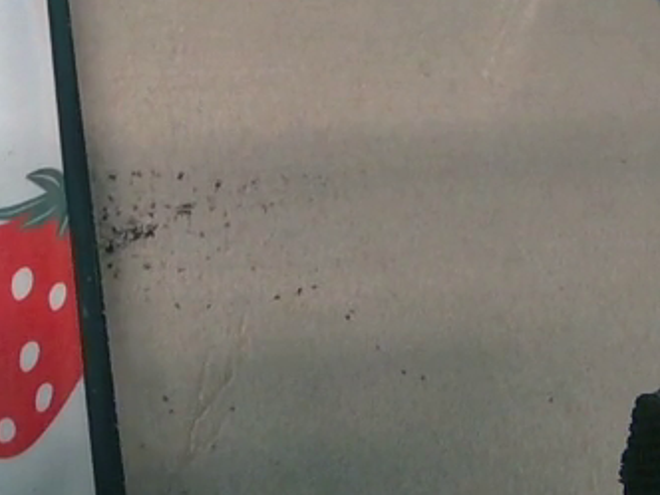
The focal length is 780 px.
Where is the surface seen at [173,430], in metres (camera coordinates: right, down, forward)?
(-0.037, 0.043, 0.186)

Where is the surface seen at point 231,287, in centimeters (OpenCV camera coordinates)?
(-2.7, 1.1, 21.5)

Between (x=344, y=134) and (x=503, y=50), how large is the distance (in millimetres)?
89

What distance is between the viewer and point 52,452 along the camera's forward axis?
17.3cm

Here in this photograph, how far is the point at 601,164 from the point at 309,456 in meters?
0.153

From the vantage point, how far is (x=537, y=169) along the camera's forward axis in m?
0.271

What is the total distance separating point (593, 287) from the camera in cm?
24.2

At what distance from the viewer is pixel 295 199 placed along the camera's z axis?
0.240 m

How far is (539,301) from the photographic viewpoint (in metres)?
0.234

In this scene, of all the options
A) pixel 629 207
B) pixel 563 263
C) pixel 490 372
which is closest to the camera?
pixel 490 372

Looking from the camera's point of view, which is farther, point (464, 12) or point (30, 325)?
point (464, 12)

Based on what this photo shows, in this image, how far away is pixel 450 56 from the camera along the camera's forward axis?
0.990 ft

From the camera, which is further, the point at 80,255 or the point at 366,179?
the point at 366,179

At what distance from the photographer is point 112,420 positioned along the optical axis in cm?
17.6

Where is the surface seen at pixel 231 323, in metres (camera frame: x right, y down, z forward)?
(-0.026, 0.020, 0.208)

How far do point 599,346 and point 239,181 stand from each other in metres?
0.113

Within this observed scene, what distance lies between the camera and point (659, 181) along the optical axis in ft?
0.912

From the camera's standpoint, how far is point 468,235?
0.803 feet

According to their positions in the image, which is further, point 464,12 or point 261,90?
point 464,12

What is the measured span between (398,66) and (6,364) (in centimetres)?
17.8

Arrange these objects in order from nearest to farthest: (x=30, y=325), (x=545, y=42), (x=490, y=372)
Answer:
(x=30, y=325) → (x=490, y=372) → (x=545, y=42)

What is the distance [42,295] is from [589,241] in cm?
16.5
